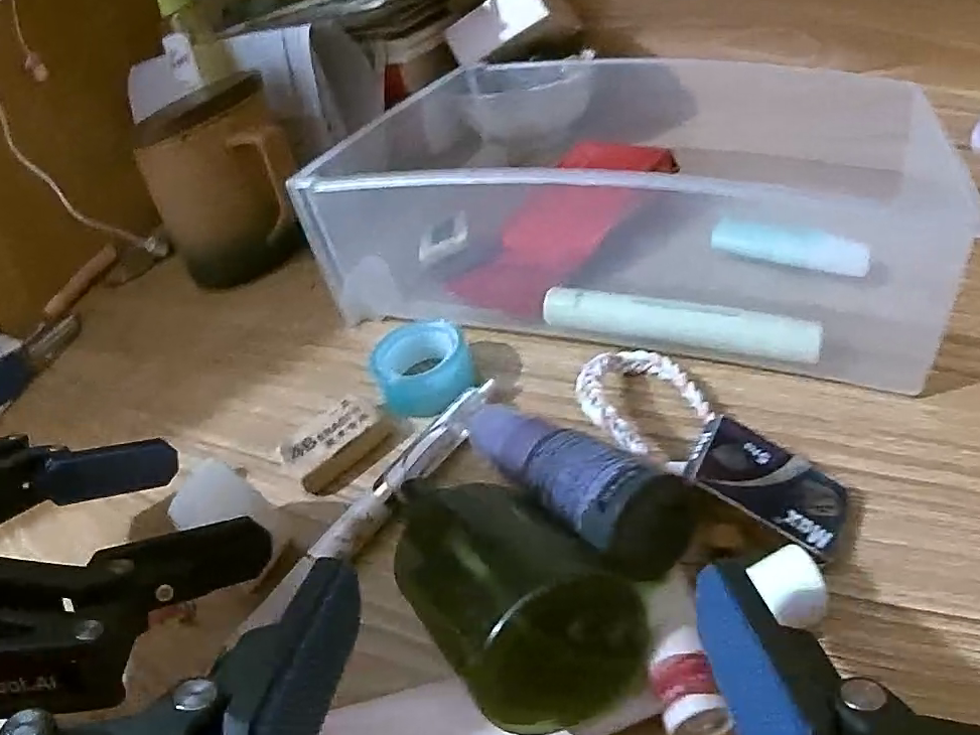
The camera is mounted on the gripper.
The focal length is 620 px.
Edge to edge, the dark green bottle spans 37 mm.
